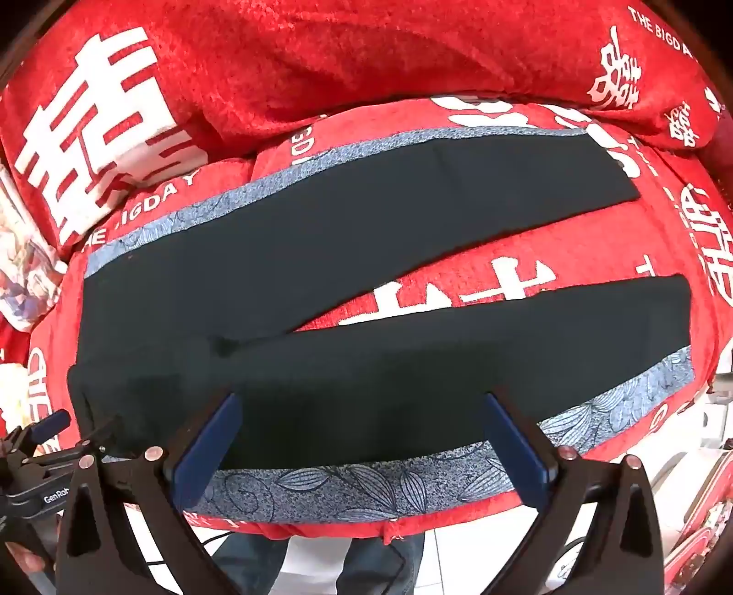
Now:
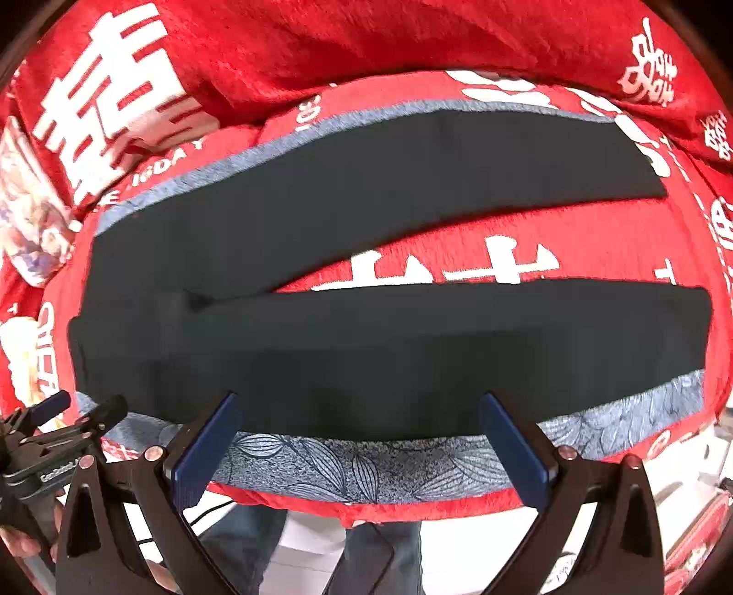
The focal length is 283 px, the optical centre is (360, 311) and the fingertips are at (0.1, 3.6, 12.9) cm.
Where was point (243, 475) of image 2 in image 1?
[287, 510]
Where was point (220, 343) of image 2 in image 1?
[253, 385]
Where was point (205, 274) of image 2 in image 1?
[217, 316]
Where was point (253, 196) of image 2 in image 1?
[260, 233]
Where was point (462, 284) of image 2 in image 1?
[477, 305]
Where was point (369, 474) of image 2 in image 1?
[416, 488]
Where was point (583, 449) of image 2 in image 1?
[596, 432]
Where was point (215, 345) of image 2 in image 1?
[248, 388]
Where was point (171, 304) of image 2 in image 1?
[194, 351]
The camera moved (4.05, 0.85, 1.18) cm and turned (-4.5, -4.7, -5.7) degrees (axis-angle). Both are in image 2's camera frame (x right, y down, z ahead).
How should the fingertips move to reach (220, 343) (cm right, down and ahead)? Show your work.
Match in image 1: (253, 385)
Lens distortion: too large to triangulate
Depth ≈ 20.6 cm
Right of the camera ≈ -11.3 cm
Down from the camera ≈ 2.6 cm
Offset = (right, down, depth) - fingertips = (-11.3, 2.6, 20.6) - (0.1, 3.6, 12.9) = (-11.4, -1.0, 7.7) cm
If I closed now, would that point be between the fingertips? no
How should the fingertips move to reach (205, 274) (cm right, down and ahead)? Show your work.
Match in image 1: (217, 316)
Lens distortion: too large to triangulate
Depth ≈ 25.0 cm
Right of the camera ≈ -15.4 cm
Down from the camera ≈ -3.6 cm
Offset = (right, down, depth) - fingertips = (-15.4, -3.6, 25.0) - (0.1, 3.6, 12.9) = (-15.5, -7.2, 12.1) cm
If I closed now, would that point be between the fingertips? no
